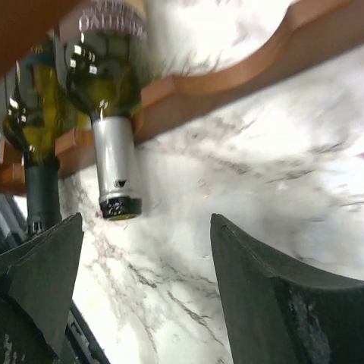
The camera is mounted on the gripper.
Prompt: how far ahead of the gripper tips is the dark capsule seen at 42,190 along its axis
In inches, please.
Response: Approximately 3.1in.

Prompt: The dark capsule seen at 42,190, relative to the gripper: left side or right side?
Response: Left, judging by the image.

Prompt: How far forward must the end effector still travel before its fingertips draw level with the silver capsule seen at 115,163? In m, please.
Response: 0.056m forward.

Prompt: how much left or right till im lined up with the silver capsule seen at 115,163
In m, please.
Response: About 0.021m to the left.

